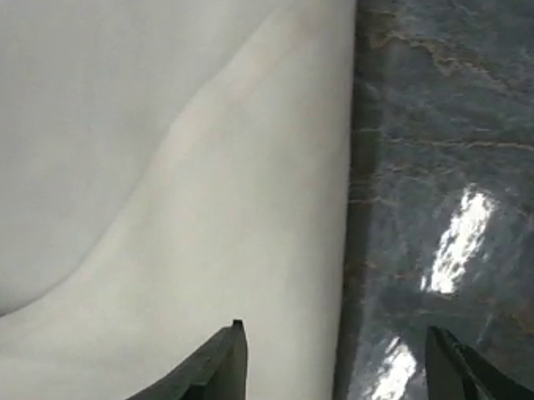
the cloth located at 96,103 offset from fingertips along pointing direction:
118 millimetres
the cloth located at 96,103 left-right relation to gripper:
left
